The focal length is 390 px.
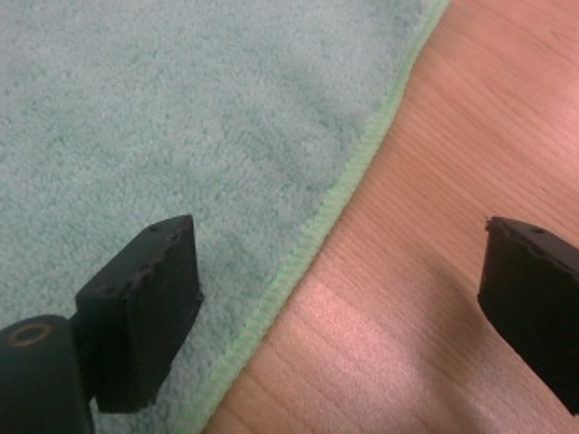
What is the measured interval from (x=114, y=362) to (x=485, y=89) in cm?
14.7

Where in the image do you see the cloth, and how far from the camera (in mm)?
(104, 116), 131 mm

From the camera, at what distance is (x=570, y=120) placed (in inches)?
5.44

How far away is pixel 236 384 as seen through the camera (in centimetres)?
9.6

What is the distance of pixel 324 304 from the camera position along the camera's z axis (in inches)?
4.14

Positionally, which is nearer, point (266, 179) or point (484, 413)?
point (484, 413)

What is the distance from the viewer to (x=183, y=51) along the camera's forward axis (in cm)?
14.7

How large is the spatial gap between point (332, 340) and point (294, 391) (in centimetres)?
1.5

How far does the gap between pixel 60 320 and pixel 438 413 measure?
8.5cm

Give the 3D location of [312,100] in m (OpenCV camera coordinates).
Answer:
(0.008, -0.041, 0.138)

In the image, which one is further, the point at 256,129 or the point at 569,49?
the point at 569,49

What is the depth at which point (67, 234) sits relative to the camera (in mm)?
112

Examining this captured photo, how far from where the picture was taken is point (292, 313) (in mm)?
104

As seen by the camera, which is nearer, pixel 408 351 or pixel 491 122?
pixel 408 351

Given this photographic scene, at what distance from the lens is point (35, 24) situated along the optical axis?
0.15 metres

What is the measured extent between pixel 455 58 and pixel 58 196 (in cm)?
14.7

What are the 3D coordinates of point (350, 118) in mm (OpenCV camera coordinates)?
(21, -34, 135)

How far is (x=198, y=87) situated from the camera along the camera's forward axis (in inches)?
5.46
